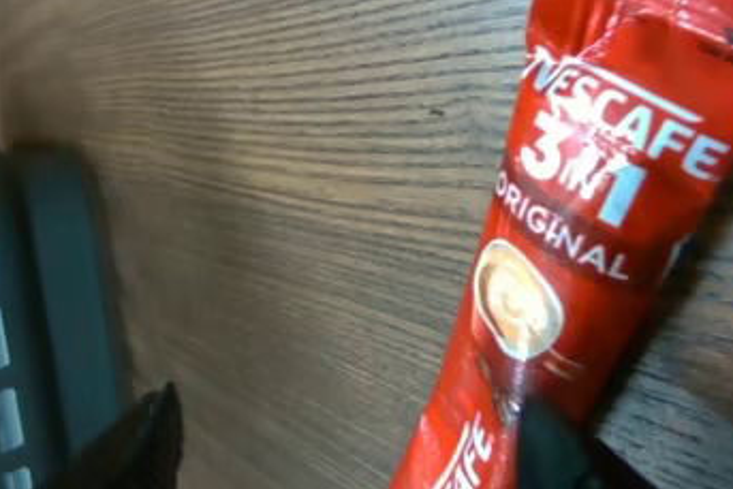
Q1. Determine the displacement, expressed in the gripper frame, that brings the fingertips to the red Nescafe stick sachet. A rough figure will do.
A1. right: 4cm, up: 5cm and forward: 1cm

